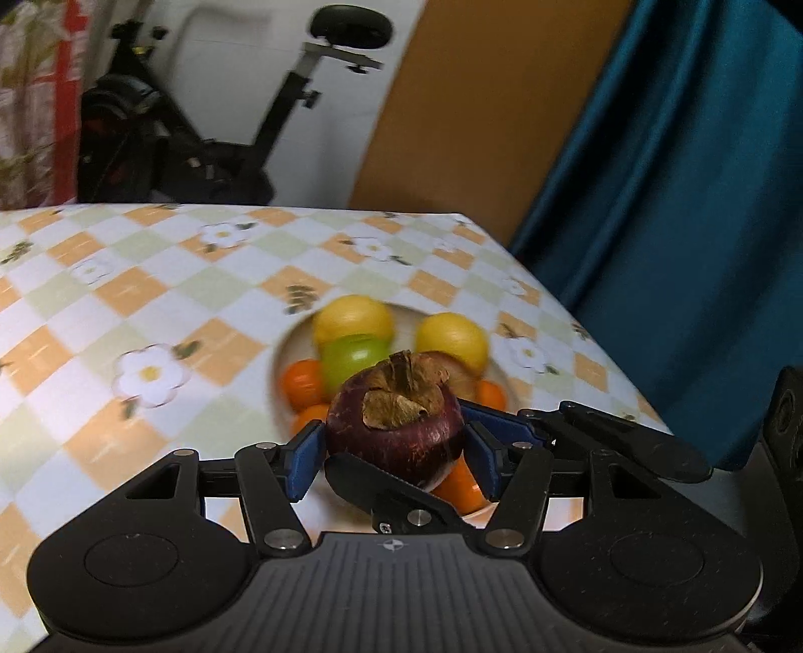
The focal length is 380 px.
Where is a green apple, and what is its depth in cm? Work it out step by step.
Position in the image: (344, 356)
Opposite edges: (322, 375), (375, 337)
Size in pixels = √((375 - 322)² + (375 - 337)²) = 65 px
Actual size ≈ 3.8 cm
Distance = focal length · actual size / size in pixels = 380 · 3.8 / 65 = 22.2 cm
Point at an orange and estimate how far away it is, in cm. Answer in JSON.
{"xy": [302, 379], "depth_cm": 23.3}
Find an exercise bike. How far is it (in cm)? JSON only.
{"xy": [143, 150], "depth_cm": 81.1}
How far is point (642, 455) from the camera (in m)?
0.128
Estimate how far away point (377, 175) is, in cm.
61.9
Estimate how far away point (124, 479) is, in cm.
16.7
